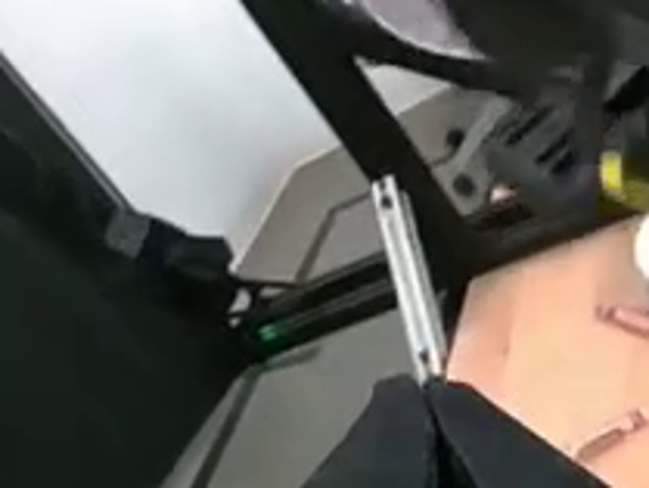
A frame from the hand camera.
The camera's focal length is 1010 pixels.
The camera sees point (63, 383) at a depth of 2.47 meters.
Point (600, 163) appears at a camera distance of 0.32 meters.
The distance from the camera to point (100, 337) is 2.58 meters.
